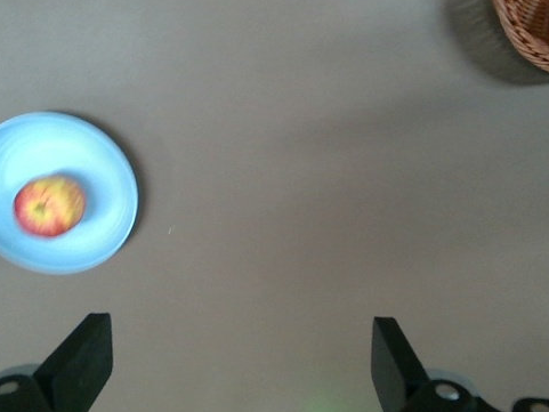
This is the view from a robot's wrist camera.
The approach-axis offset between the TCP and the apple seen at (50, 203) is 32.7 cm.
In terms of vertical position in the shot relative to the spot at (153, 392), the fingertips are further up.
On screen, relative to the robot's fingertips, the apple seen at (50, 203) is higher.
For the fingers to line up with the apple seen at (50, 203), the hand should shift 23.5 cm to the left.
